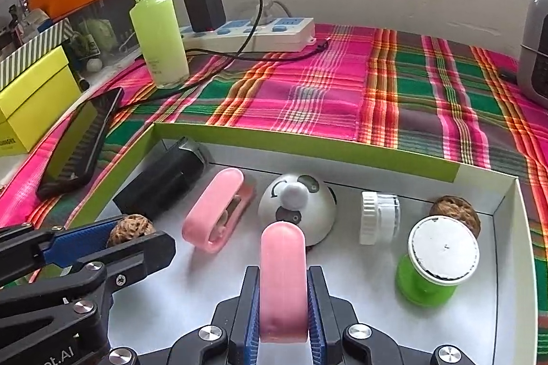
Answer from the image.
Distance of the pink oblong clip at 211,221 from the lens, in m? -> It's about 0.149 metres away.
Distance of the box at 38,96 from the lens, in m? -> It's about 0.297 metres away.
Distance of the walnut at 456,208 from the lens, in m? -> It's about 0.130 metres away.
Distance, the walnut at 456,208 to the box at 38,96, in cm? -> My estimate is 49.2 centimetres.
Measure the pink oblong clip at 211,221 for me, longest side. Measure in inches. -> I'd guess 1.9 inches.
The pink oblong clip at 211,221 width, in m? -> That'd be about 0.025 metres.
